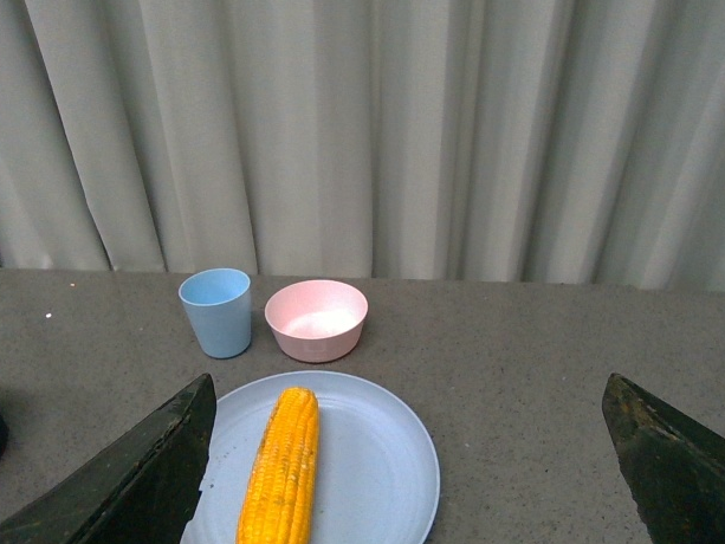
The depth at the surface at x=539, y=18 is 52.4 cm.
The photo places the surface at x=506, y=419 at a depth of 45.3 cm.
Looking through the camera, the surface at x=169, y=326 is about 59.1 cm away.
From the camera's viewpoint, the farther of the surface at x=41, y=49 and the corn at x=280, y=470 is the surface at x=41, y=49.
